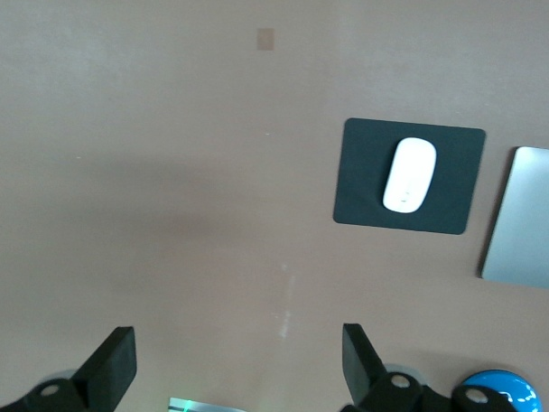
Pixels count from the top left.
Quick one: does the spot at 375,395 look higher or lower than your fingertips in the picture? lower
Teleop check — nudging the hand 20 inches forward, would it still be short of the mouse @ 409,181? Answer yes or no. no
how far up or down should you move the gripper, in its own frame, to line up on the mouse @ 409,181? 2.3 inches up
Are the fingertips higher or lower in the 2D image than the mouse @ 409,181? lower
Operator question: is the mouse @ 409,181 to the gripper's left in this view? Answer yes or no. no
